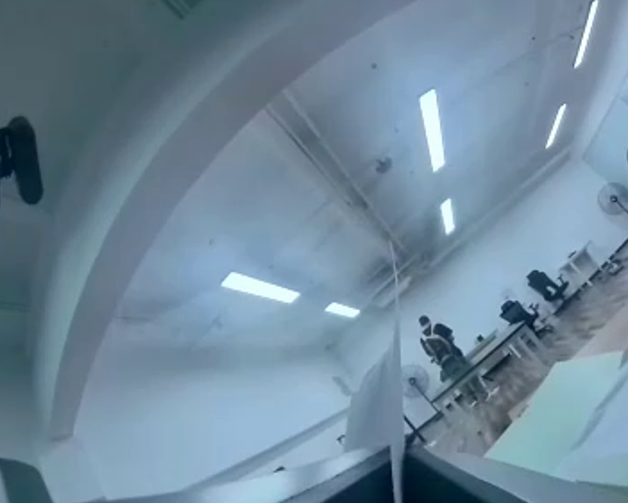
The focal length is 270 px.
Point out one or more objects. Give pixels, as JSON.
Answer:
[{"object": "sheet", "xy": [378, 409]}]

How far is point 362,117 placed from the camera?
300.9cm

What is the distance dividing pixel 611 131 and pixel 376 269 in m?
5.331

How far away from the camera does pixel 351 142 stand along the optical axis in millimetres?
3178

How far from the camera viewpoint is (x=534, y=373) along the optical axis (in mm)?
2375

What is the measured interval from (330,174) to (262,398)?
3.112 metres

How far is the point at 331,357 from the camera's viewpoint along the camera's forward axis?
18.335 feet

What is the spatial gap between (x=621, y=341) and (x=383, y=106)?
10.809 feet

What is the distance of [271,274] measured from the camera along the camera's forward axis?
386.3 centimetres

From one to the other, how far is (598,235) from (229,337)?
6906 mm

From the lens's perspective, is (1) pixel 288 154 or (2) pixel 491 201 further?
(2) pixel 491 201

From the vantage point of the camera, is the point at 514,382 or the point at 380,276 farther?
the point at 380,276

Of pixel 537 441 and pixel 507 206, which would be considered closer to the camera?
pixel 537 441

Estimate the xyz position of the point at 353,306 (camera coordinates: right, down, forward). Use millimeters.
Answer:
(736, 1071, 5221)

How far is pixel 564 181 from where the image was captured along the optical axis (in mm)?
4182

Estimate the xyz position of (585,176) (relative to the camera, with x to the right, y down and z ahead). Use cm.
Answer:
(545.6, -201.0, 390.7)

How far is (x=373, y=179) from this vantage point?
367.7 centimetres

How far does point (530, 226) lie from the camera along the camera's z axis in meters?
4.339
